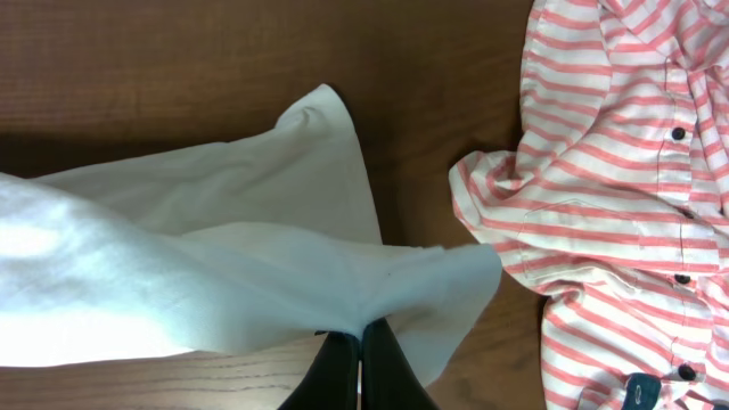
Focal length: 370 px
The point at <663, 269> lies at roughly 32.4 cm from the camera.
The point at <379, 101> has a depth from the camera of 35.1 cm.
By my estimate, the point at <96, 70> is 33.7 cm from the camera.
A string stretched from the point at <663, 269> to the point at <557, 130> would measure 15.4 cm.
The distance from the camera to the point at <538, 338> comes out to 33.3 cm.
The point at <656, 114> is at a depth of 34.8 cm.
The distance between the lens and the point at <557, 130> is 32.9 cm.
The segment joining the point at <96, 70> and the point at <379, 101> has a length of 26.4 cm.
